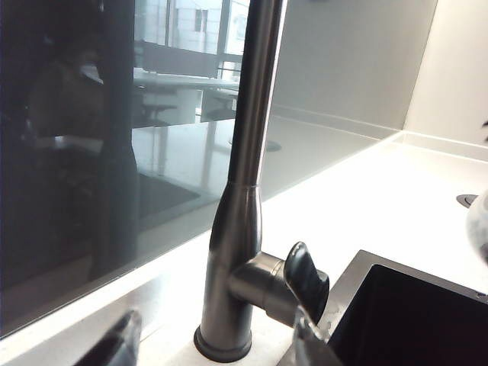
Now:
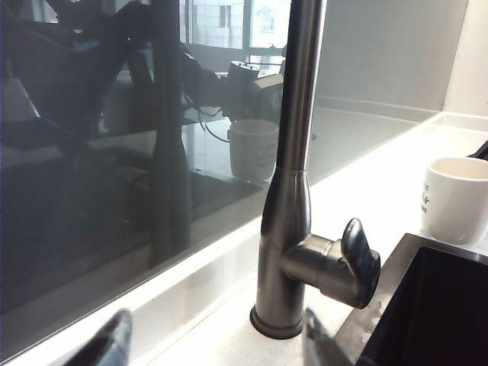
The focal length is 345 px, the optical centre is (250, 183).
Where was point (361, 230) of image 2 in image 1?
[306, 254]
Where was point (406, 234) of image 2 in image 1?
[360, 251]
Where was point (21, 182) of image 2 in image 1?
out of view
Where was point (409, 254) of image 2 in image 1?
[361, 272]
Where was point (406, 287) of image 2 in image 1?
[357, 305]
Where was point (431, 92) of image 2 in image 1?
[392, 111]
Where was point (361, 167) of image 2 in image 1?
[321, 181]
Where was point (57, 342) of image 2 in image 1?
out of view
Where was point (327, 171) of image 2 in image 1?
[287, 184]
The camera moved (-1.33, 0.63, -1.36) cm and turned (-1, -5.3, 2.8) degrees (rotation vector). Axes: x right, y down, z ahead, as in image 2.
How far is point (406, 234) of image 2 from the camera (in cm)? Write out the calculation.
Match in image 1: (360, 251)
Lens distortion: small
Corrected for the turn = (360, 251) rotated by (1, 5.3, -2.8) degrees = (399, 241)
Parallax in x = 399 - 406 = -7 px, too small to triangulate
Estimated depth ≈ 47.5 cm
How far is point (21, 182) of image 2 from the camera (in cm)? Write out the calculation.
Match in image 1: out of view, so can't triangulate
Estimated depth ≈ 17.9 cm
